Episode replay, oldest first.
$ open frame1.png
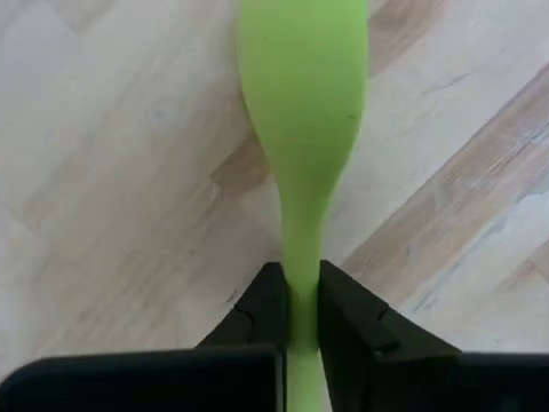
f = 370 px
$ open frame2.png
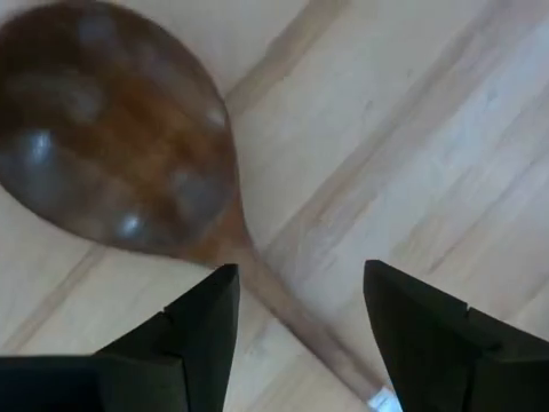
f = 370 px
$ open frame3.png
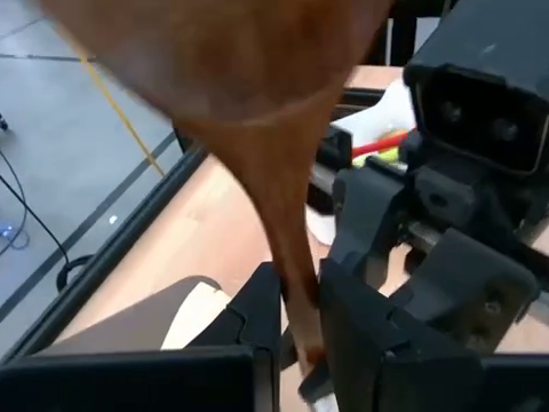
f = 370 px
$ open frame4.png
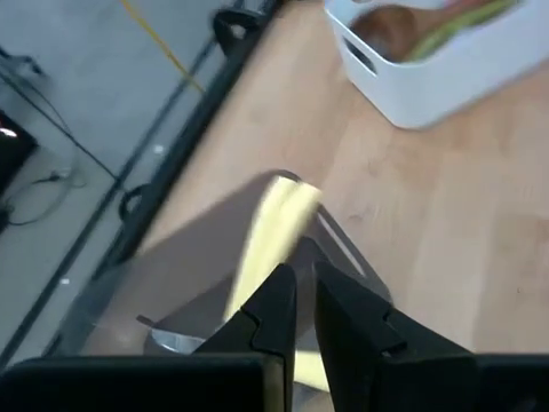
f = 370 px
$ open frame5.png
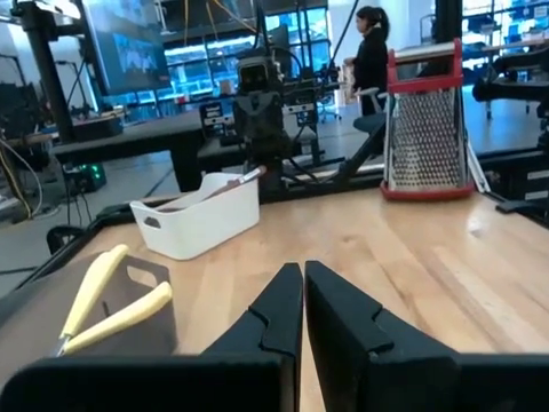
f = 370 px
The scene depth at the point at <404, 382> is 45mm.
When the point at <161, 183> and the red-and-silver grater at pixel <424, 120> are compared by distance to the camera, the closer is the red-and-silver grater at pixel <424, 120>.
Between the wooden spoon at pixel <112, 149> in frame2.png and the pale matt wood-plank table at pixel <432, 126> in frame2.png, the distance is 116mm.
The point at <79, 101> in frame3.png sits 2782mm from the camera.
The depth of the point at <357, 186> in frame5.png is 759mm.
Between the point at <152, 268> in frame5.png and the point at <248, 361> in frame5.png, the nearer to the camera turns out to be the point at <248, 361> in frame5.png.
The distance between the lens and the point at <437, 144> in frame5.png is 625mm.
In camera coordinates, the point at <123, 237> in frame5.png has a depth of 696mm.
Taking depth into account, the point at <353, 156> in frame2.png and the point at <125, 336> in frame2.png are 102mm apart.
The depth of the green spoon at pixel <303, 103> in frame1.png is 85mm.
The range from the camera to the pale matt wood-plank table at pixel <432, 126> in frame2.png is 145mm.
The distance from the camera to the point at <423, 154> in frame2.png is 148mm.
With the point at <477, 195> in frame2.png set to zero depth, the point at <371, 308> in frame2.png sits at -63mm.
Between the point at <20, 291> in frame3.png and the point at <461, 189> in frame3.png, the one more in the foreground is the point at <461, 189> in frame3.png.
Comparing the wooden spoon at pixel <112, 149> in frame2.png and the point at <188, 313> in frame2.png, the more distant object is the wooden spoon at pixel <112, 149> in frame2.png.
